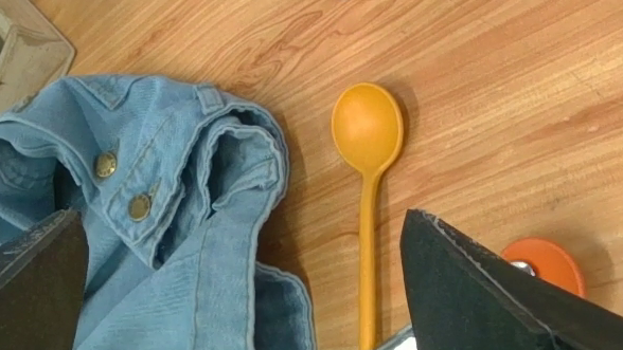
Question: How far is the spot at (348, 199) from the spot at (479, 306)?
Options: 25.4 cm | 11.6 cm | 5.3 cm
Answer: 25.4 cm

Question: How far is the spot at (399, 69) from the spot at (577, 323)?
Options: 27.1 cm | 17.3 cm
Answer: 27.1 cm

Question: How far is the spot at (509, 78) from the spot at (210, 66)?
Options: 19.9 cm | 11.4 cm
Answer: 19.9 cm

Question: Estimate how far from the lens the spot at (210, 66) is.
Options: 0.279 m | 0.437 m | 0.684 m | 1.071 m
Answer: 0.437 m

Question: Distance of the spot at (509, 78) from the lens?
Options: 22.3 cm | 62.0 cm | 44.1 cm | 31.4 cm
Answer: 31.4 cm

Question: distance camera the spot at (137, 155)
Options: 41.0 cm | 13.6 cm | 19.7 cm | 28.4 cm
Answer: 41.0 cm

